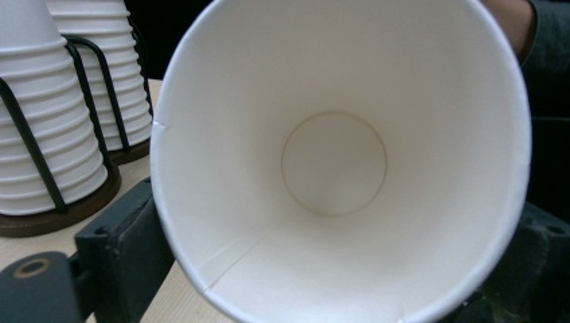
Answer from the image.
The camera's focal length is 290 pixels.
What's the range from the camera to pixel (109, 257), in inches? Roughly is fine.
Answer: It's roughly 2 inches from the lens.
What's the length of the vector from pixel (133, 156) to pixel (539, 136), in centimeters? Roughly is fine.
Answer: I get 43 centimeters.
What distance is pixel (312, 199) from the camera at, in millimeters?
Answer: Its depth is about 134 millimeters.
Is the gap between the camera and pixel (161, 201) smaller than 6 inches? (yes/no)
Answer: Yes.
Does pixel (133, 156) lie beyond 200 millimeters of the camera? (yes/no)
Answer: Yes.
